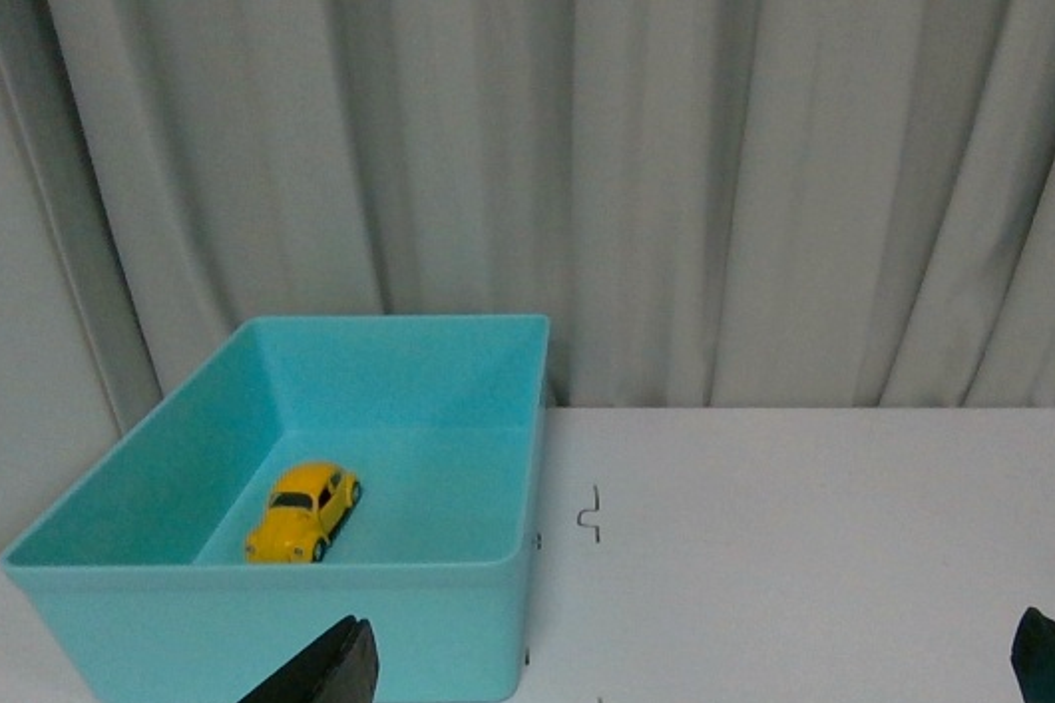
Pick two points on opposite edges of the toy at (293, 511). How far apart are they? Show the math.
Actual size ≈ 4.6 cm
Endpoints: (269, 496), (333, 537)
Size in the image = √((333 - 269)² + (537 - 496)²) = 76 px
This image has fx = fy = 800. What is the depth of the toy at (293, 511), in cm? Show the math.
Depth = focal length × actual size / size in the image = 800 × 4.6 / 76 = 48.4 cm
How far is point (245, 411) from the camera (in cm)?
58.5
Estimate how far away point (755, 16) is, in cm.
51.3
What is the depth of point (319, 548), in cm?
49.8
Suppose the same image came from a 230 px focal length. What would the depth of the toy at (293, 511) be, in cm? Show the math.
Depth = focal length × actual size / size in the image = 230 × 4.6 / 76 = 13.9 cm
